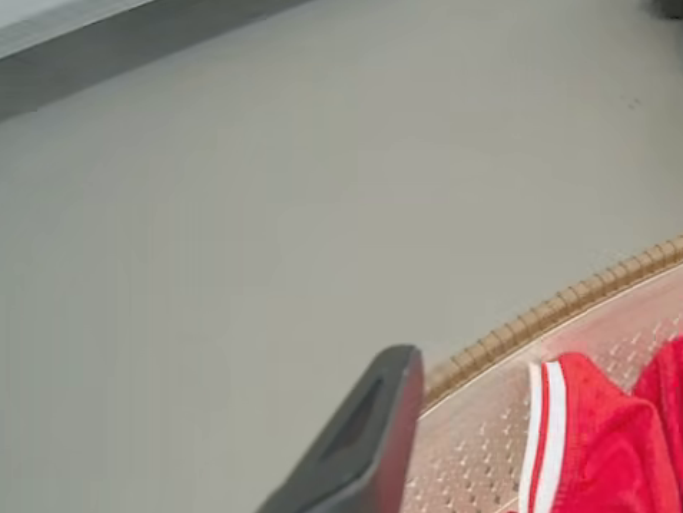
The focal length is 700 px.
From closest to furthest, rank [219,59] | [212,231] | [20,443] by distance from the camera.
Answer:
[20,443] < [212,231] < [219,59]

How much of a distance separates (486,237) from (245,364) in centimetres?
17.9

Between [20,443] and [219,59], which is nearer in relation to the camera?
[20,443]

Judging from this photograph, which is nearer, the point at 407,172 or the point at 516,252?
the point at 516,252

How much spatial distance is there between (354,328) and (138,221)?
17.9 cm

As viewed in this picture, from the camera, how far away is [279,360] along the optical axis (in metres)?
0.458

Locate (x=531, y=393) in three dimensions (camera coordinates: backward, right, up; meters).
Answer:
(-0.274, 0.075, -0.055)

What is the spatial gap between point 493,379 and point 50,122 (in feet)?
1.514

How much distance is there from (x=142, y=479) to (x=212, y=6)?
42.3 cm

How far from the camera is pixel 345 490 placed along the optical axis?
0.081 metres

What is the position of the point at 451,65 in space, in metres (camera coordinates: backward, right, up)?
(-0.595, 0.091, 0.159)

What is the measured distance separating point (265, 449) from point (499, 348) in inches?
7.94

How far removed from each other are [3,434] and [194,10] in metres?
0.390

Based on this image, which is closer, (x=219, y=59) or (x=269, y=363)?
(x=269, y=363)

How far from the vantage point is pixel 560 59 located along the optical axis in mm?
583

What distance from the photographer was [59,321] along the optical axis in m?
0.503

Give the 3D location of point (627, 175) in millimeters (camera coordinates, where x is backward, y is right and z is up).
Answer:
(-499, 210, 63)

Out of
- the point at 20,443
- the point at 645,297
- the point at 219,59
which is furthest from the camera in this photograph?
the point at 219,59

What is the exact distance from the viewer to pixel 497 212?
0.498 meters

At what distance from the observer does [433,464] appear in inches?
11.15

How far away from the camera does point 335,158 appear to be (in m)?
0.552

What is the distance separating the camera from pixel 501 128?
54.6cm

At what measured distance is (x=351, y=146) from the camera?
0.557 metres
